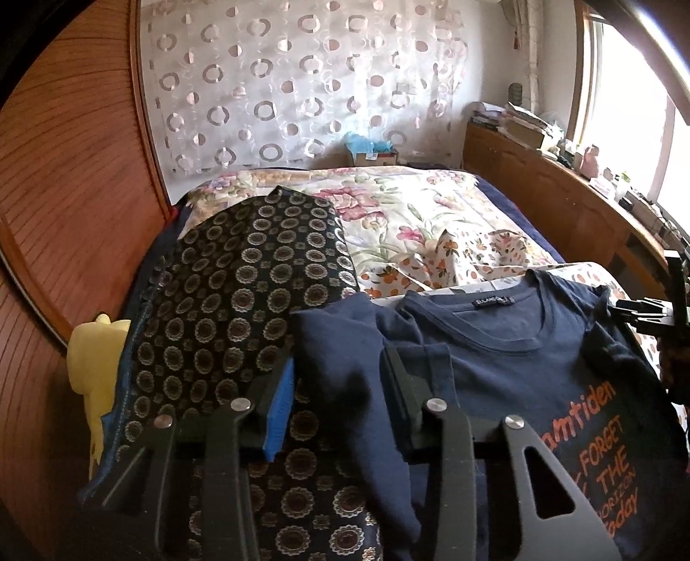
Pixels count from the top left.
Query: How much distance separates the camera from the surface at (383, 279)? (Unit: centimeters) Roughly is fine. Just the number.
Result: 63
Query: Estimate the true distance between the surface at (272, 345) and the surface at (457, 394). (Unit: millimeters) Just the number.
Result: 145
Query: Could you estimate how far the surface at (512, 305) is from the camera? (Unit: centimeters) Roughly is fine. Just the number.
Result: 25
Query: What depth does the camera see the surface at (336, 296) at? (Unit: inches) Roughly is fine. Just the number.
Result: 6
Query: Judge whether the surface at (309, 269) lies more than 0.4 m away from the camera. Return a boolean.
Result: false
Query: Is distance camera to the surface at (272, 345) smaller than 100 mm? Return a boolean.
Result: false
